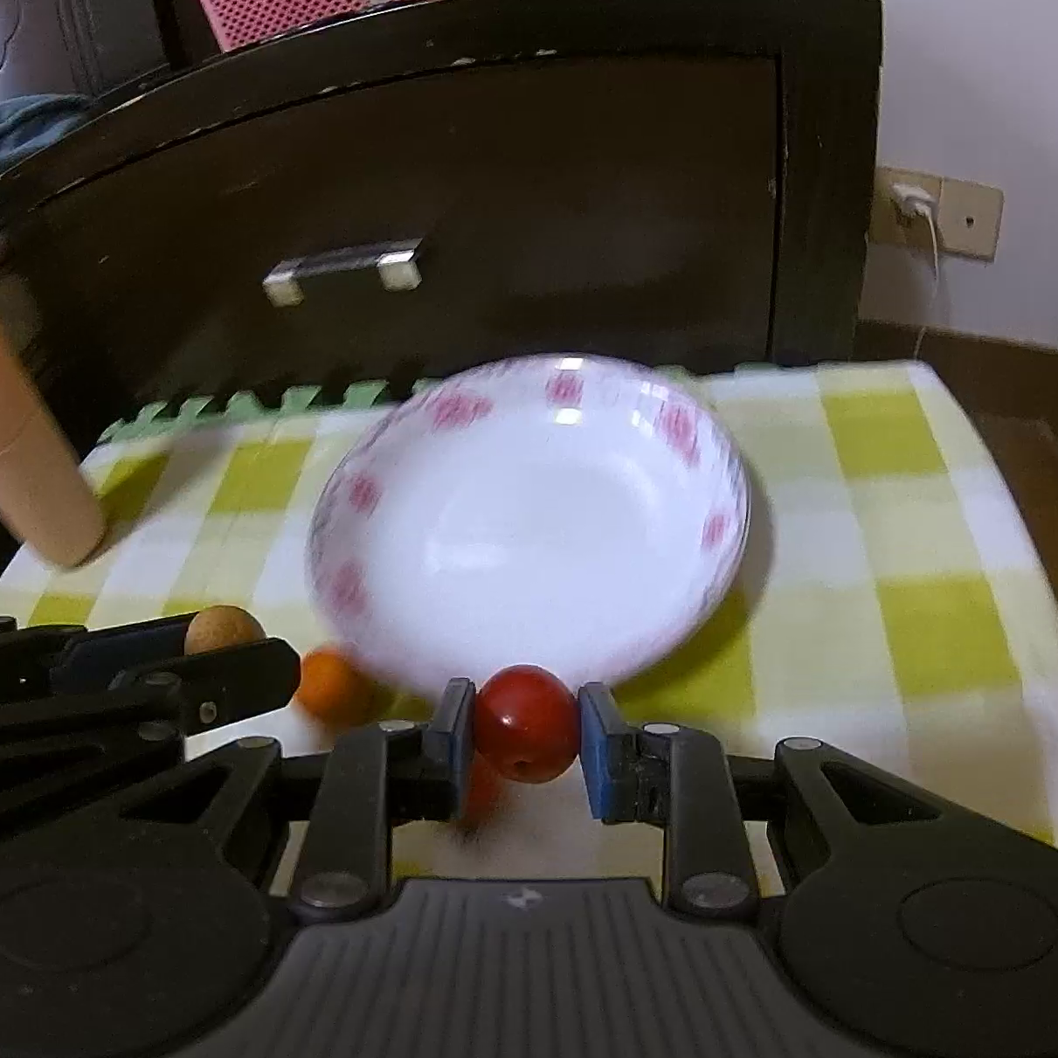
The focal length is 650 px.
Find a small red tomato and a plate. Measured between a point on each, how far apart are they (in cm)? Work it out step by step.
Small red tomato: pixel (524, 709), depth ≈ 13.4 cm
Plate: pixel (553, 512), depth ≈ 29.1 cm
Gap across the image ≈ 5.1 cm
Depth gap = 29.1 - 13.4 = 15.7 cm
Straight-line distance = sqrt(gap across the image^2 + depth gap^2) = sqrt(5.1^2 + 15.7^2) = 16.5 cm
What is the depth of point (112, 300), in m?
0.362
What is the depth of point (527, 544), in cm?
28.4
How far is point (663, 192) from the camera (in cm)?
27.3
